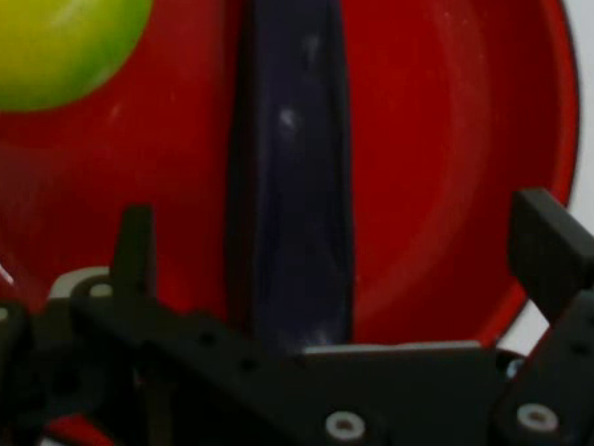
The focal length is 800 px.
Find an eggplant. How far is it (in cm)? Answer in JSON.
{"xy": [288, 194], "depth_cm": 24.2}
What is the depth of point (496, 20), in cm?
28.6
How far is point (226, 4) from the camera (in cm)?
28.5
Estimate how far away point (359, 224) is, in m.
0.273
